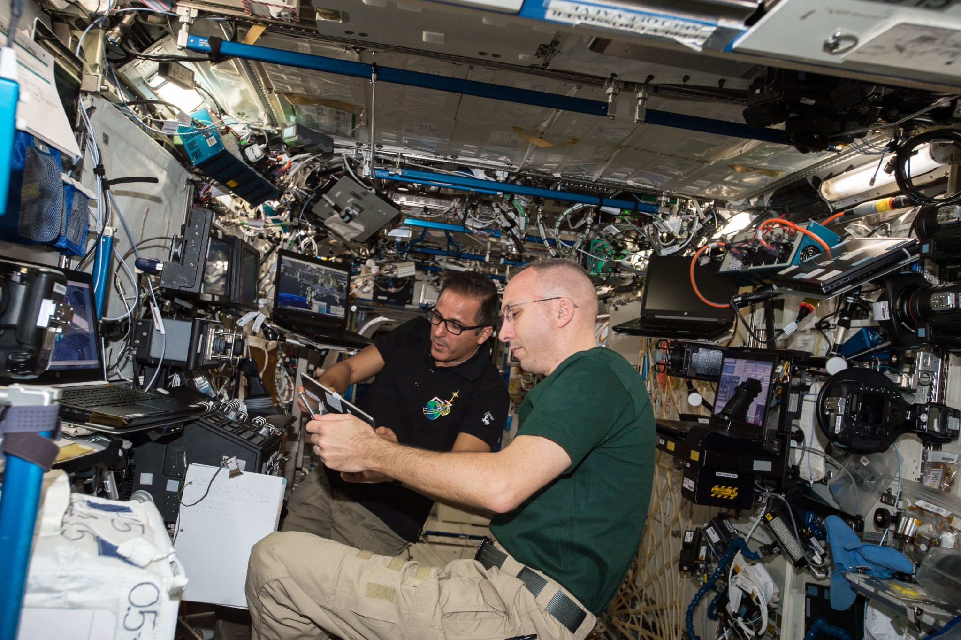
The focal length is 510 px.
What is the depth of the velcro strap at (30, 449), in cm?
100.2
